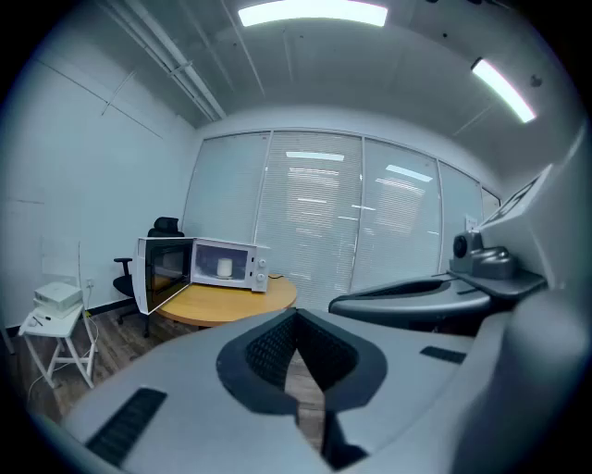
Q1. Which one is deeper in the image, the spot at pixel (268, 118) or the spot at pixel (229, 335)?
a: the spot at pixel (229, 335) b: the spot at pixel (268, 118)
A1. b

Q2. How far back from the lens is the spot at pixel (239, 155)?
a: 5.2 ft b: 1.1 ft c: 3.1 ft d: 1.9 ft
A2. a

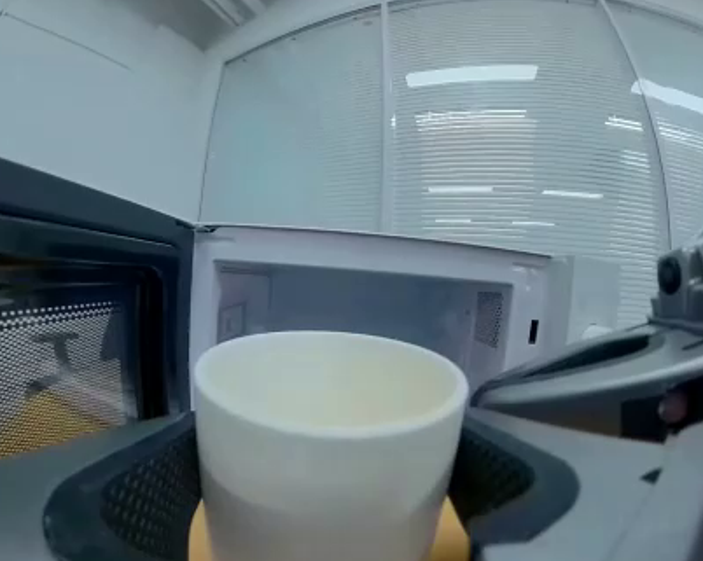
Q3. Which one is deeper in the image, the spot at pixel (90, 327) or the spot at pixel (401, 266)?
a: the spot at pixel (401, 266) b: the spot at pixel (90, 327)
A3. a

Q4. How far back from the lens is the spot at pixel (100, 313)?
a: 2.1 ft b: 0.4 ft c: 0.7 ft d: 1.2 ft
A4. b

